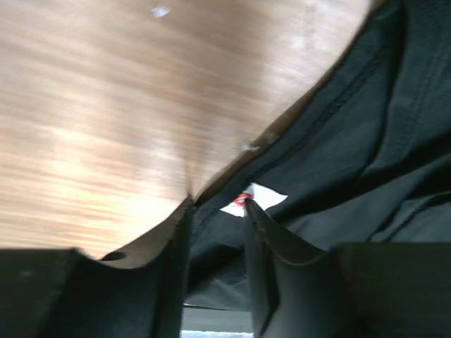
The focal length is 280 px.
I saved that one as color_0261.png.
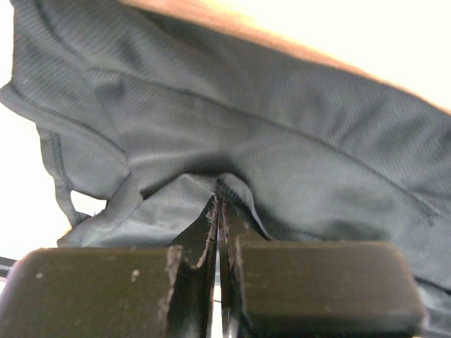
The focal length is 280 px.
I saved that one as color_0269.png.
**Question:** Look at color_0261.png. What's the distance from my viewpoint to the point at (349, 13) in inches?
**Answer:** 3.1 in

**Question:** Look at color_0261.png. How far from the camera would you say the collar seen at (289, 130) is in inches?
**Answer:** 4.4 in

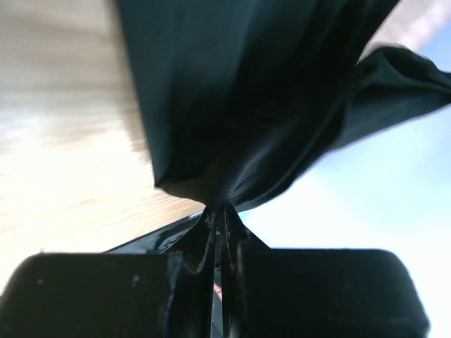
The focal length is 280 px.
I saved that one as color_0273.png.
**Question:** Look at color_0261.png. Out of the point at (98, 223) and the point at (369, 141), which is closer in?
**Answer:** the point at (369, 141)

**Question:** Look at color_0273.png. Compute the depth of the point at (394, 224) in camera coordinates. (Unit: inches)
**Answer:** 21.4 in

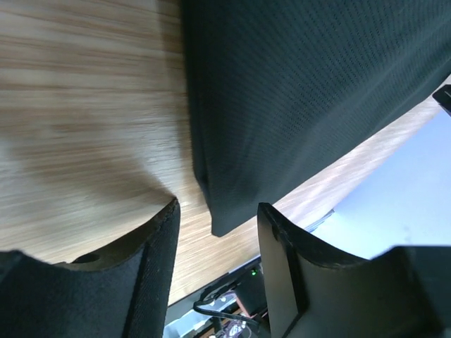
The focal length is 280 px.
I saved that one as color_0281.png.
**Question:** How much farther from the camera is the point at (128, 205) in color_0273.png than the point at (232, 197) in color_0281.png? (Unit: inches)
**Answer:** 2.7 in

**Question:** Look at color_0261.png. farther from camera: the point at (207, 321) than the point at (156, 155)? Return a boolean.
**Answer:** true

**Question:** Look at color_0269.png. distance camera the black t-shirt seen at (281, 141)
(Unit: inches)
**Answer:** 5.2 in

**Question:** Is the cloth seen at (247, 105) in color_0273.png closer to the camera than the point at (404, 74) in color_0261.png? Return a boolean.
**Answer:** false

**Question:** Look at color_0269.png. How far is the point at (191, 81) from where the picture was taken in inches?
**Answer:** 4.3 in

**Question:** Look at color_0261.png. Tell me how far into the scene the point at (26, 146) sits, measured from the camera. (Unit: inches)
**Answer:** 4.5 in

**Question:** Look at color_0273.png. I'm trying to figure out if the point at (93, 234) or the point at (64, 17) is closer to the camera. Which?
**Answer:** the point at (64, 17)

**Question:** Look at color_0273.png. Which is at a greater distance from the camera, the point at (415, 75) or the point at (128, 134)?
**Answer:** the point at (415, 75)

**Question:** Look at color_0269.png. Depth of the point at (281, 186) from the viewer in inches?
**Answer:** 6.4 in

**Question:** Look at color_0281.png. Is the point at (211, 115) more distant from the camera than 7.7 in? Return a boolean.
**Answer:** false

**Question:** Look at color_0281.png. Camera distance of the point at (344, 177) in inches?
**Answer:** 15.9 in

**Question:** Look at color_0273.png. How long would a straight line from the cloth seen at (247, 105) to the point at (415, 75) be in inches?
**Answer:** 5.3 in

